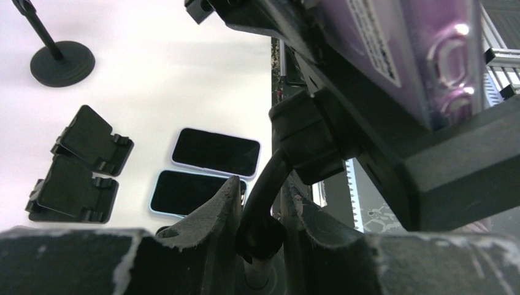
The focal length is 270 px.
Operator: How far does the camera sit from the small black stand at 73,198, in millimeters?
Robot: 359 mm
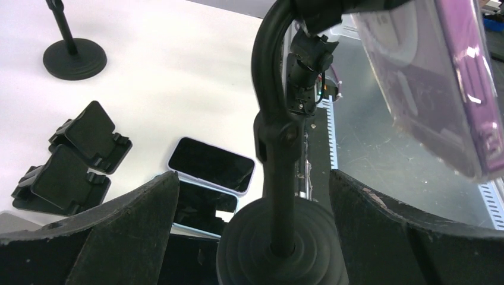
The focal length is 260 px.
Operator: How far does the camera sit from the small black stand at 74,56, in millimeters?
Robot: 519 mm
